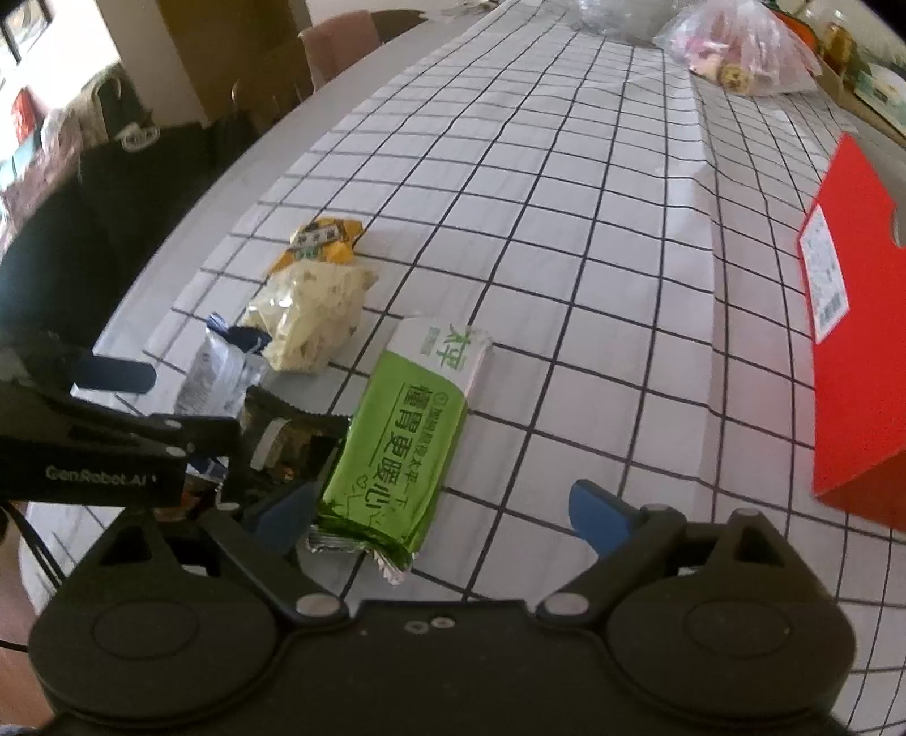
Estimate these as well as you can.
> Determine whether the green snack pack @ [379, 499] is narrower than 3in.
Yes.
